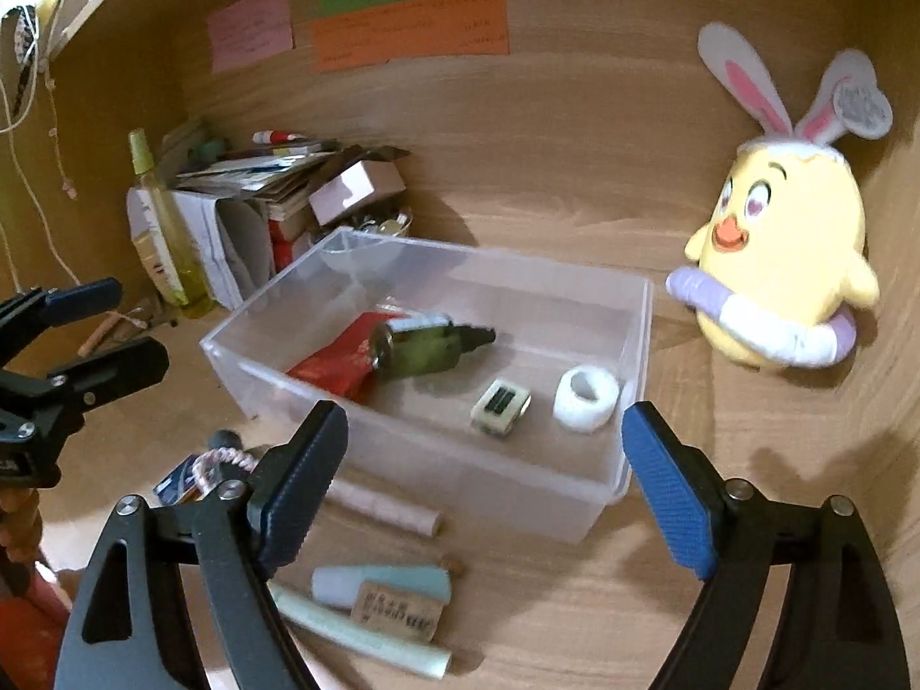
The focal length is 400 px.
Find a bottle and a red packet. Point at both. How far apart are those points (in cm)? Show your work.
Bottle: pixel (404, 345), depth ~ 24.9 cm
Red packet: pixel (340, 368), depth ~ 26.3 cm
Offset across the image ~ 5.3 cm
Depth offset = 26.3 - 24.9 = 1.4 cm
Straight-line distance = sqrt(offset across the image**2 + depth offset**2) = sqrt(5.3**2 + 1.4**2) = 5.5 cm
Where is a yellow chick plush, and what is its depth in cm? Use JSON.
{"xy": [779, 257], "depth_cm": 20.3}
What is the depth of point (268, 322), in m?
0.262
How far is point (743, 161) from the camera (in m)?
0.236
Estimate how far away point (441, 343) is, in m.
0.268
